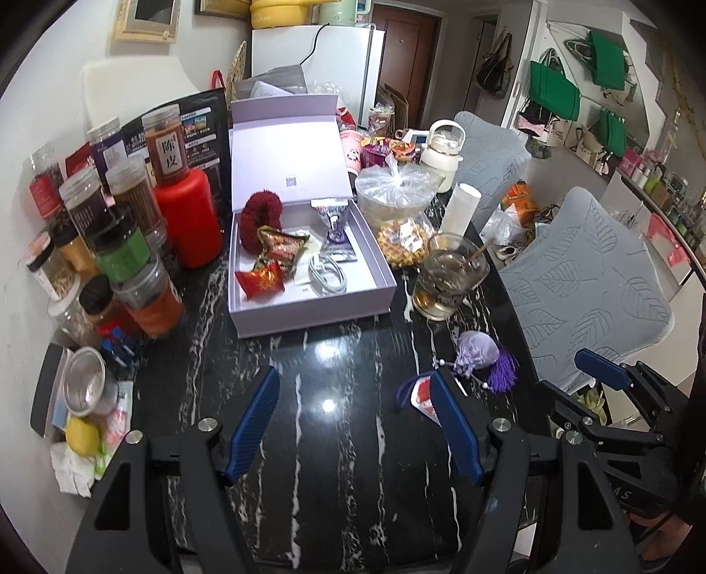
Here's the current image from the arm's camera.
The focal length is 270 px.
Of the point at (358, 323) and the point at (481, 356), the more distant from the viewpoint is the point at (358, 323).
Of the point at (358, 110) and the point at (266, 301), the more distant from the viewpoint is the point at (358, 110).
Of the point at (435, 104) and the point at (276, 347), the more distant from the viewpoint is the point at (435, 104).
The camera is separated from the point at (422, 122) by 318 cm.
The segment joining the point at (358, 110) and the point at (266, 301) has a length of 95 cm.
